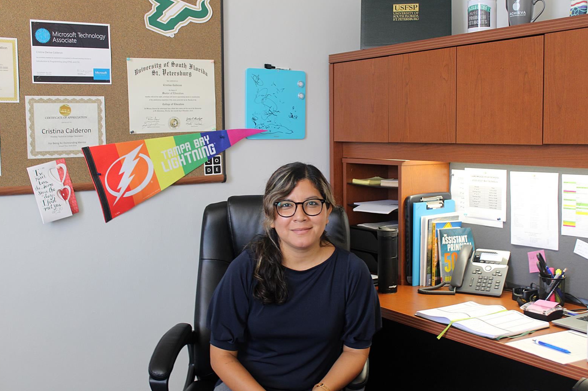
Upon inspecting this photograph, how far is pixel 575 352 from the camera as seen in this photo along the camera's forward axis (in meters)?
1.62

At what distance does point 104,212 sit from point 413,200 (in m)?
1.26

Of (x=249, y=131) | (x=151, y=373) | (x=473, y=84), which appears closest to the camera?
(x=151, y=373)

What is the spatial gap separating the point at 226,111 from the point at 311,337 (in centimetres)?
116

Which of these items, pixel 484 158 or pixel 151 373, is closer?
pixel 151 373

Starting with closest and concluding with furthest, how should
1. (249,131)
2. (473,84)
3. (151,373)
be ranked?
(151,373), (473,84), (249,131)

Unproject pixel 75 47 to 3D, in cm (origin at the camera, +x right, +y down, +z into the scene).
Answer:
(-82, -56, 210)

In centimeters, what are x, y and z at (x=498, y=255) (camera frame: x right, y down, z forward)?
(84, 24, 227)

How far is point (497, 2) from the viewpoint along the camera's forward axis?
2314mm

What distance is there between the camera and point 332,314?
1.70 m

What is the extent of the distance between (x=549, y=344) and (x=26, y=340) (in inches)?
72.5

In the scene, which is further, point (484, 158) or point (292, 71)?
point (292, 71)

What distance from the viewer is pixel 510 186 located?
2.29 meters

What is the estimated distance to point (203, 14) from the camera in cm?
234

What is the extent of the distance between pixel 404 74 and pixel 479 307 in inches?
37.7

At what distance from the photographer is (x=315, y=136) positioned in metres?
2.69

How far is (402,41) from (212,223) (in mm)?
1129

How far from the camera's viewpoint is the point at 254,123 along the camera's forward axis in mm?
2519

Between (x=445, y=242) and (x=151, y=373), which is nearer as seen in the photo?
(x=151, y=373)

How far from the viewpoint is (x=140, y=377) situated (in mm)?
2363

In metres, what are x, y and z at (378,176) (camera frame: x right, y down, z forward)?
(0.42, -0.09, 2.74)

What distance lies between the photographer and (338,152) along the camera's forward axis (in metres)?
2.68

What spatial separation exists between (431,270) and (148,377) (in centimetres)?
128
